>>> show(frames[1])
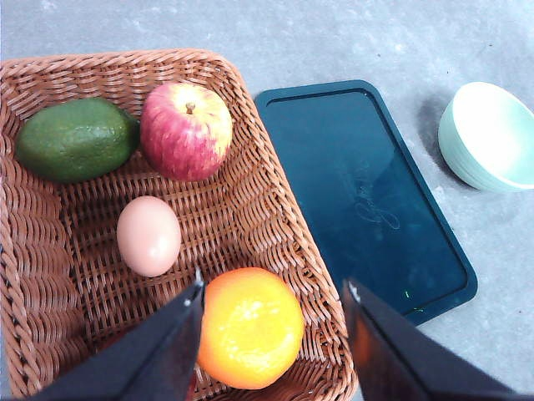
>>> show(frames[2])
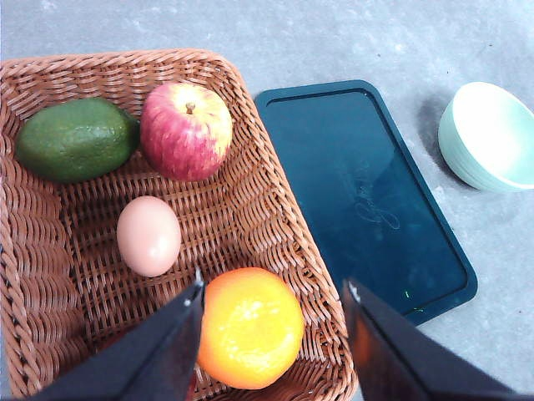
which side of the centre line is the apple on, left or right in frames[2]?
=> Left
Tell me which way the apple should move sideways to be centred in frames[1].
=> Right
